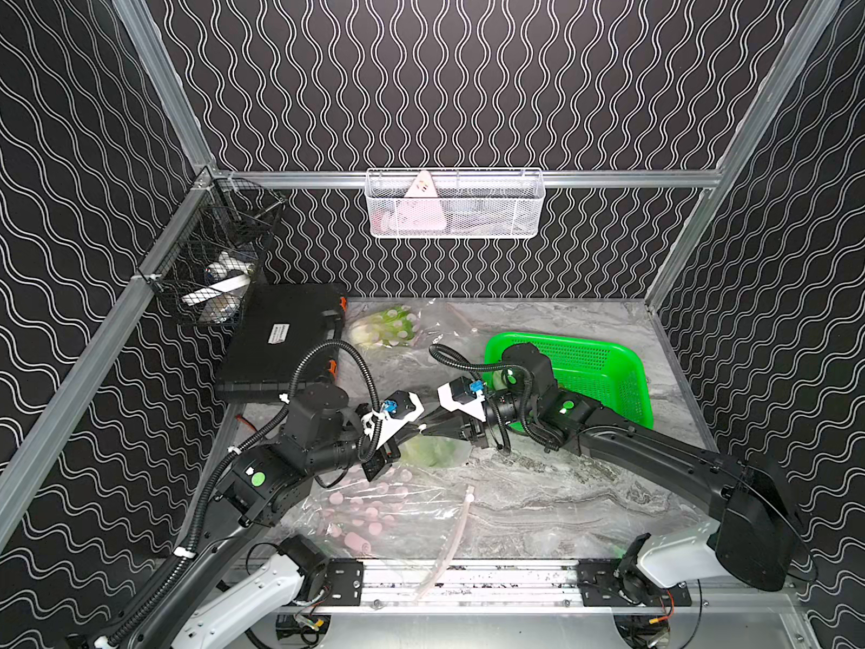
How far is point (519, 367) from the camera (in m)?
0.58
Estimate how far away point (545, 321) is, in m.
1.20
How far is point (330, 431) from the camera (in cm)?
50.6
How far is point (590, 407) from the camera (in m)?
0.58
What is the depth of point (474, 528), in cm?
82.7
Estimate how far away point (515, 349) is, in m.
0.61
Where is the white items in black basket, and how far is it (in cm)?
(227, 280), 76.5 cm
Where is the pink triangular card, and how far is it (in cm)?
(421, 208), 88.2 cm
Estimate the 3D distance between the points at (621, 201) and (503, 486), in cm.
75.8
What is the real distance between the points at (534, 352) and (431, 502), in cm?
42.9
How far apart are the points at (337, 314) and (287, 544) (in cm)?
61.1
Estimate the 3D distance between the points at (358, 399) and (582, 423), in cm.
60.8
